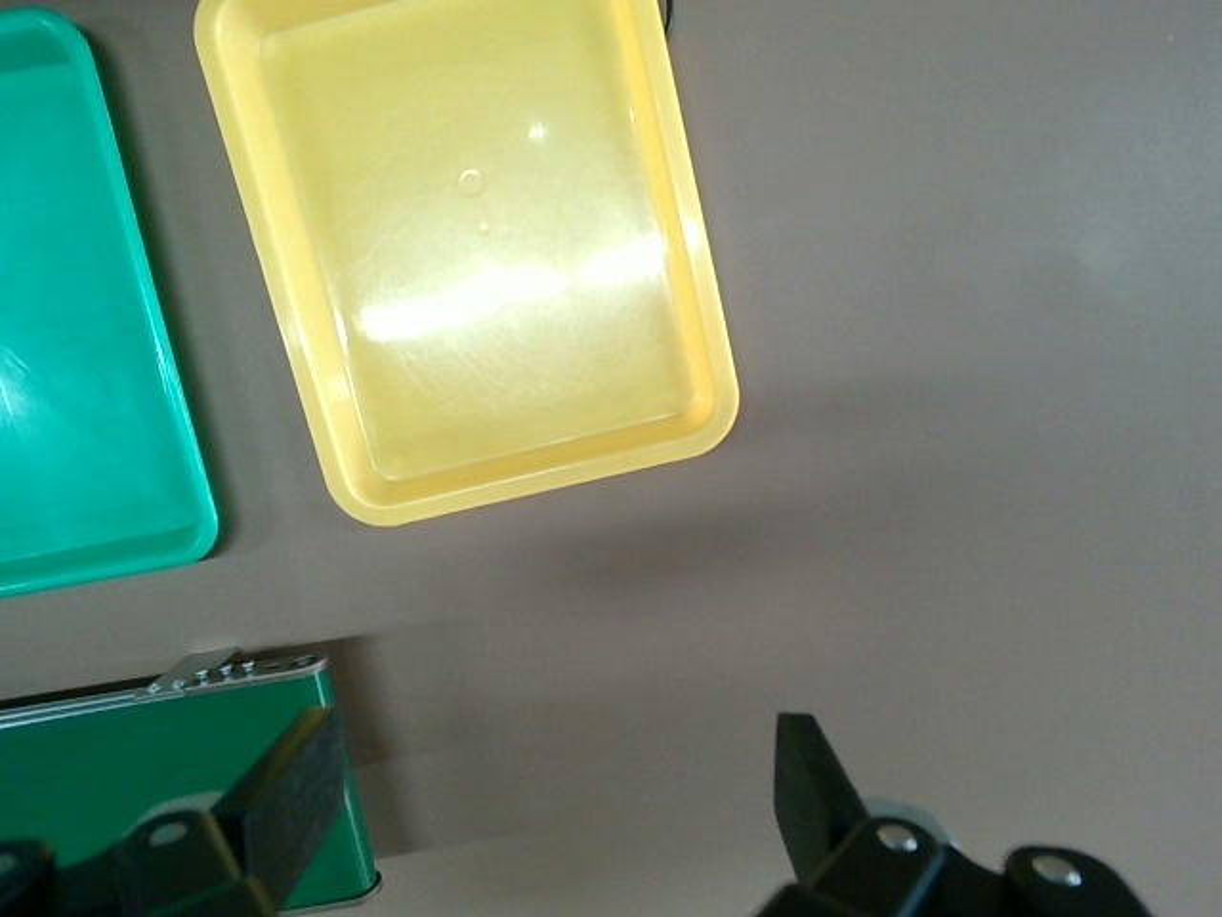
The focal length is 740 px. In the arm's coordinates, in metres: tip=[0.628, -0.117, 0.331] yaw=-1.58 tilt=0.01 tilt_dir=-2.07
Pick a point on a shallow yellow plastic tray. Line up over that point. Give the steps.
Shallow yellow plastic tray: pixel (464, 170)
Going straight down, the gripper lands at: (591, 491)
Gap right in the picture ≈ -0.077 m
Gap up in the picture ≈ 0.205 m
Picture right, in the arm's axes = (cos(yaw), sin(yaw)) = (cos(-1.58), sin(-1.58)) = (-0.009, -1.000)
Picture up, in the arm's axes = (-sin(yaw), cos(yaw)) = (1.000, -0.009)
Move = gap right × picture right + gap up × picture up = -0.077 × (-0.009, -1.000) + 0.205 × (1.000, -0.009) = (0.206, 0.075) m
New position = tip + move = (0.628, -0.117) + (0.206, 0.075) = (0.834, -0.042) m
Distance to move = √(0.206² + 0.075²) = 0.219 m
Already lined up (within 0.02 m)? 0.219 ≥ 0.02, so no
